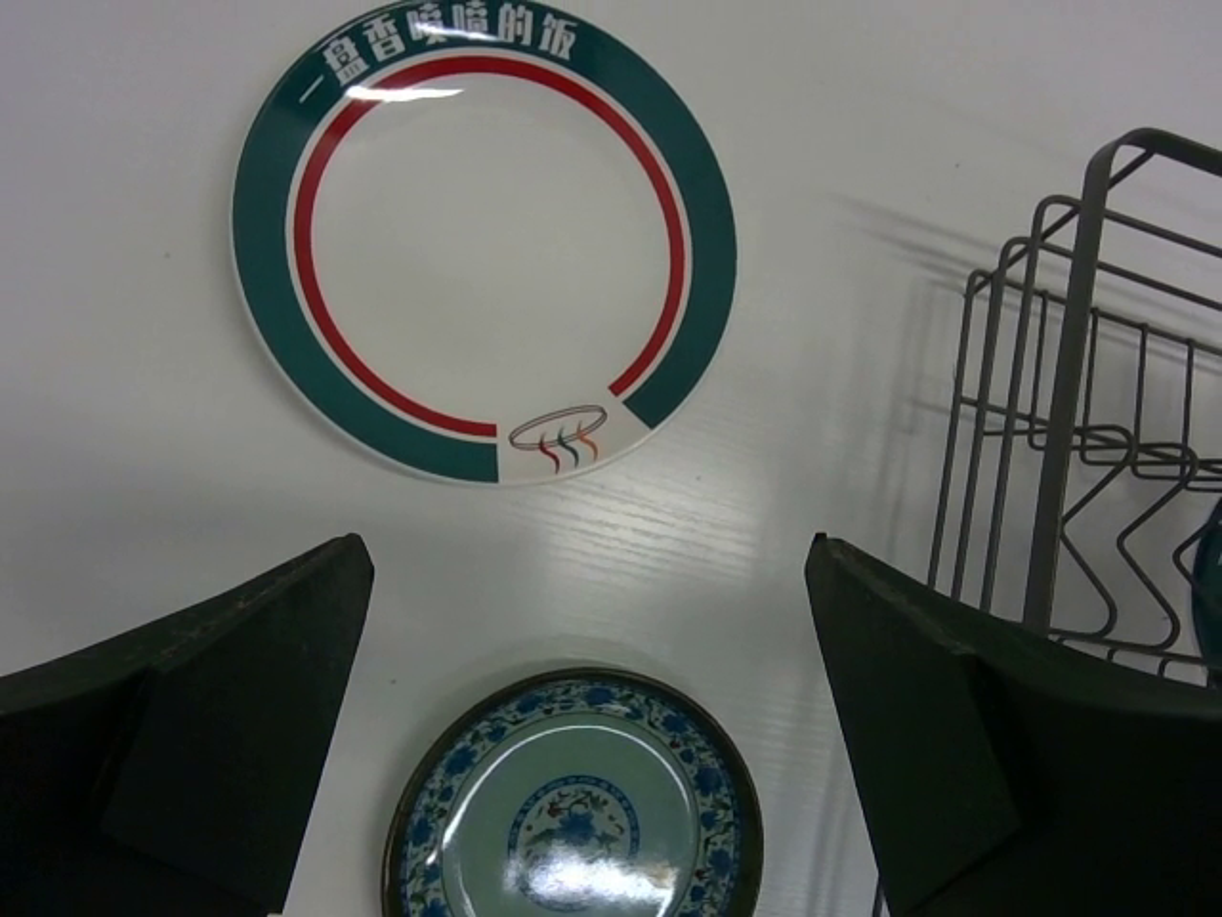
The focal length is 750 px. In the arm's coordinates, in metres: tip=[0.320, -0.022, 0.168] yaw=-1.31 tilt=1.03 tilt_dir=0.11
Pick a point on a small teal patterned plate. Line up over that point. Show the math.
Small teal patterned plate: at (575, 803)
Spot straight below the gripper: (502, 559)
Offset right in the image ≈ 0.031 m
Offset up in the image ≈ -0.098 m
Image right, in the arm's axes = (cos(yaw), sin(yaw)) = (cos(-1.31), sin(-1.31)) = (0.258, -0.966)
Image up, in the arm's axes = (-sin(yaw), cos(yaw)) = (0.966, 0.258)
Move = offset right · image right + offset up · image up = 0.031 · (0.258, -0.966) + (-0.098) · (0.966, 0.258) = (-0.087, -0.055) m
Target = tip + move = (0.320, -0.022) + (-0.087, -0.055) = (0.233, -0.077) m
Distance to move = √((-0.087)² + (-0.055)²) = 0.103 m
Lined up before the move (within 0.02 m)? 0.103 ≥ 0.02, so no
